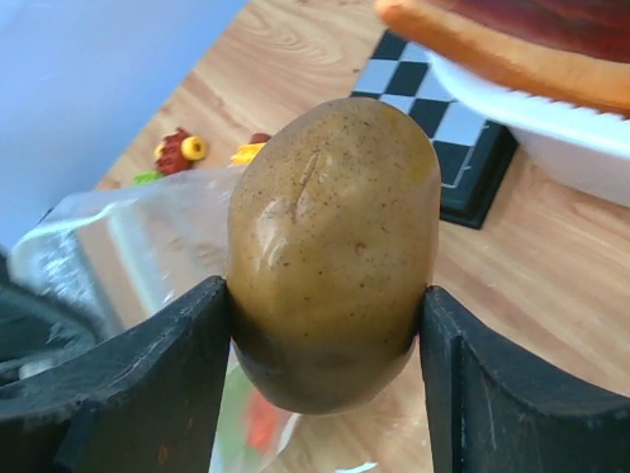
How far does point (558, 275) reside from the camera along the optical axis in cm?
36.4

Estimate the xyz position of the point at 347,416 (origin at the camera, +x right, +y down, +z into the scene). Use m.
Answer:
(0.025, 0.135, 0.411)

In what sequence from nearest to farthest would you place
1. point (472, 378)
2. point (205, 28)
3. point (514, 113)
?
point (472, 378) → point (514, 113) → point (205, 28)

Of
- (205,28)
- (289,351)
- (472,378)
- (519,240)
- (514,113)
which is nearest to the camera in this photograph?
(472,378)

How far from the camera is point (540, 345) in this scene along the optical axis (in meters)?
0.352

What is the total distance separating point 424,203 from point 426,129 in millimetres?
317

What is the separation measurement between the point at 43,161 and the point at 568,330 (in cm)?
69.2

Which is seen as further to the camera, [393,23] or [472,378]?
[393,23]

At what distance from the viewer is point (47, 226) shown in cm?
24.5

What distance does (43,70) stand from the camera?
2.299 feet

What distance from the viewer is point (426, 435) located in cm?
37.1

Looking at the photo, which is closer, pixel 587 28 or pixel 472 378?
pixel 472 378

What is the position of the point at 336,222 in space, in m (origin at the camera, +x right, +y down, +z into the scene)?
(0.005, -0.003, 0.120)

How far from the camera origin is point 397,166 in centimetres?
12.7

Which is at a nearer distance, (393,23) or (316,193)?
(316,193)

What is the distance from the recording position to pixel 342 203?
0.396 ft

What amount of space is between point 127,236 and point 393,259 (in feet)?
0.417

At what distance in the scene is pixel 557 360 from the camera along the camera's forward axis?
343 millimetres

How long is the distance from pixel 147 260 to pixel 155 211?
0.021 m

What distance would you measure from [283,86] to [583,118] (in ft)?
1.414

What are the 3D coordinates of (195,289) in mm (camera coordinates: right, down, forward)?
(-29, 13, 136)

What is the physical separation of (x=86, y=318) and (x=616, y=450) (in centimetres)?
26.3

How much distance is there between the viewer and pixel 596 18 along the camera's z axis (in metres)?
0.289
